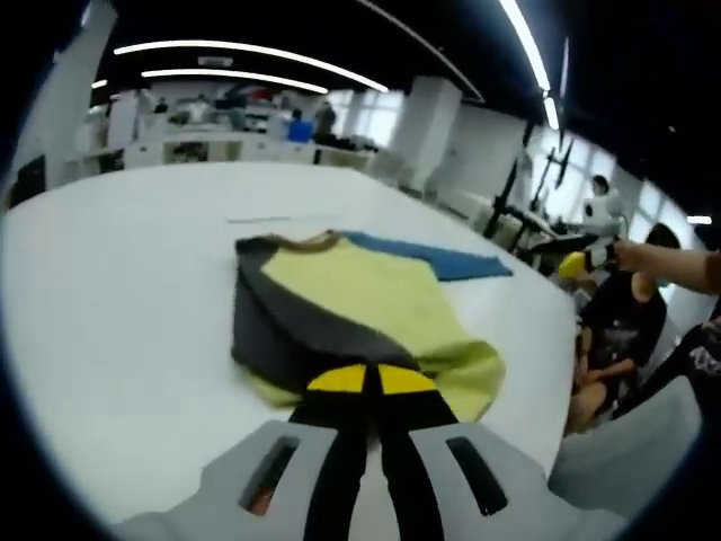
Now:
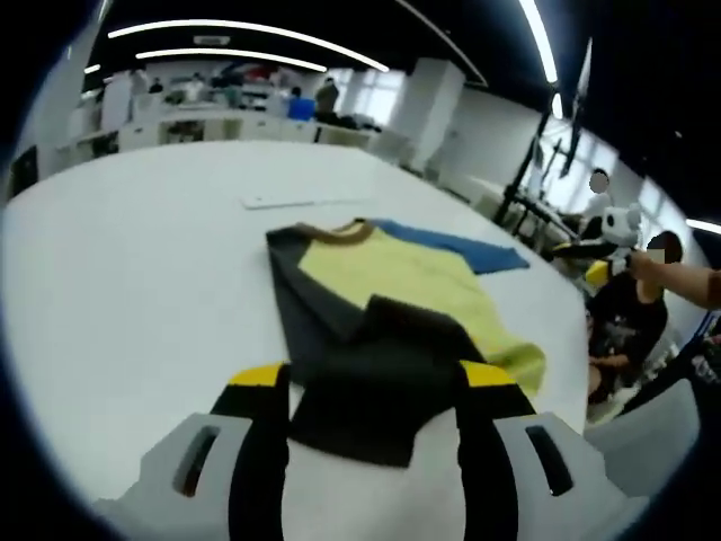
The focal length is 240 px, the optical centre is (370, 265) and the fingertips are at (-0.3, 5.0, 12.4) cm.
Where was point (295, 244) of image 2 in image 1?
[261, 251]
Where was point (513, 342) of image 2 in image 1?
[458, 341]
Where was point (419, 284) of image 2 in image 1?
[378, 288]
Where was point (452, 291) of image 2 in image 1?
[407, 294]
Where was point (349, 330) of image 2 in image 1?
[293, 326]
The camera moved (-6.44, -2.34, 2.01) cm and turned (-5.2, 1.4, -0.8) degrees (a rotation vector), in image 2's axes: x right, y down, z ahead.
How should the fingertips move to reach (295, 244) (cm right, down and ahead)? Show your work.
Same point in image 1: (261, 251)
Lens distortion: too large to triangulate
Depth by eye ≈ 28.6 cm
Right of the camera ≈ -9.2 cm
Down from the camera ≈ -2.7 cm
Offset = (right, down, depth) - fingertips = (-9.2, -2.7, 28.6) - (-0.3, 5.0, 12.4) = (-8.9, -7.7, 16.2) cm
Would the fingertips close on that exact spot? no
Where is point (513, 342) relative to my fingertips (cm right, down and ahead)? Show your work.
Same point in image 1: (458, 341)
Lens distortion: too large to triangulate
Depth by eye ≈ 20.2 cm
Right of the camera ≈ 14.4 cm
Down from the camera ≈ 7.7 cm
Offset = (right, down, depth) - fingertips = (14.4, 7.7, 20.2) - (-0.3, 5.0, 12.4) = (14.7, 2.7, 7.8) cm
Would the fingertips close on that exact spot? no
